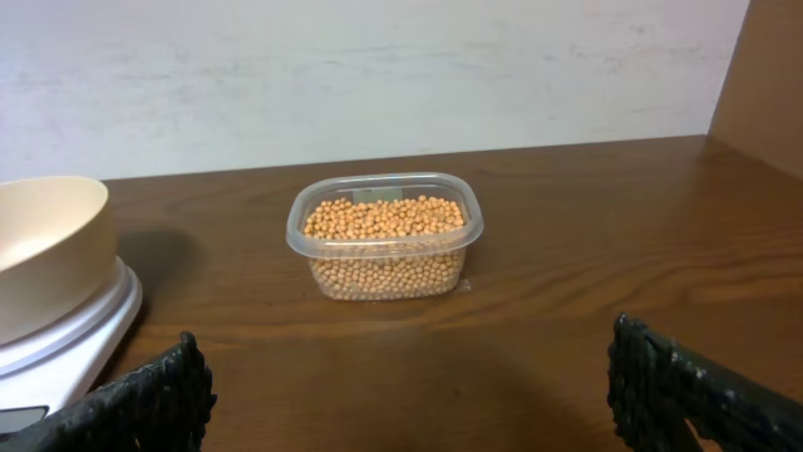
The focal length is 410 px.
the bowl seen at (34, 201) sideways correction (centimeters; count right as positive) = -31.8
the bowl seen at (34, 201) along-axis offset from fingertips (centimeters) = 25.3
